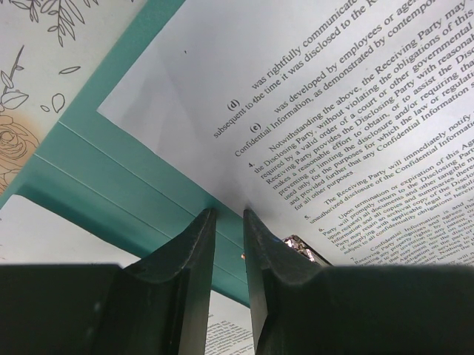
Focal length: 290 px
**Question:** Give the horizontal offset in the image from the fingertips to the thin teal-green folder. I need it in millimeters. Roughly is fine. Write numbers in words.
**Answer:** Sixty-three millimetres to the left

**Question:** How far does the camera sit from the thin teal-green folder? I need it in millimeters. Roughly is fine. Write numbers in words.
**Answer:** One hundred thirty-two millimetres

